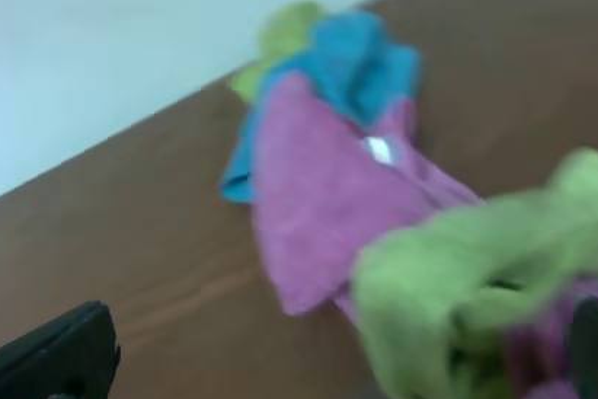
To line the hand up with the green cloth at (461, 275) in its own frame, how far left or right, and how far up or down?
0.048 m right, then 0.043 m down.
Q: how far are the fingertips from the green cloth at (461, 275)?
0.098 m.
